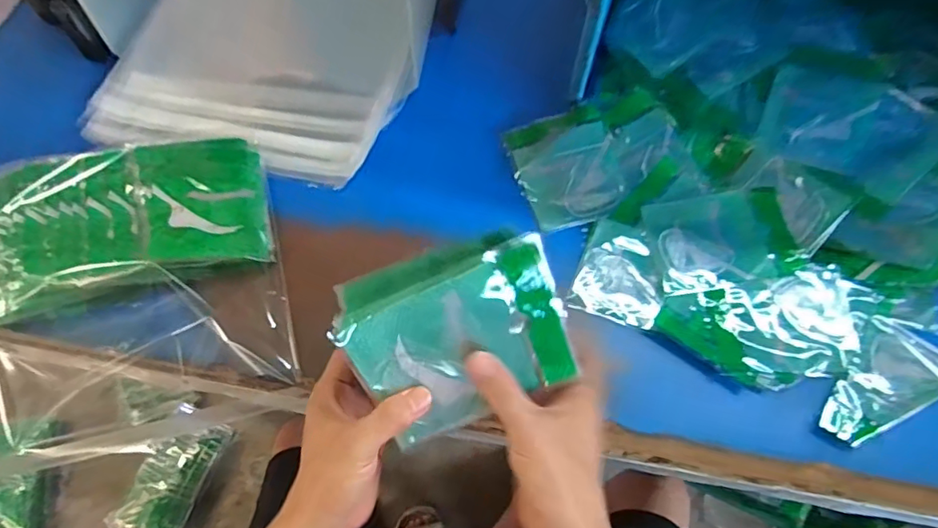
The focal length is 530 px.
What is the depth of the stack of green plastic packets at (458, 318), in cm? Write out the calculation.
Edges: (335, 347), (549, 264)
Actual size: about 14.9 cm
Size in the image = sqrt((549 - 335)^2 + (347 - 264)^2) = 230 px
Distance = focal length * actual size / size in the image = 530 * 14.9 / 230 = 34.3 cm
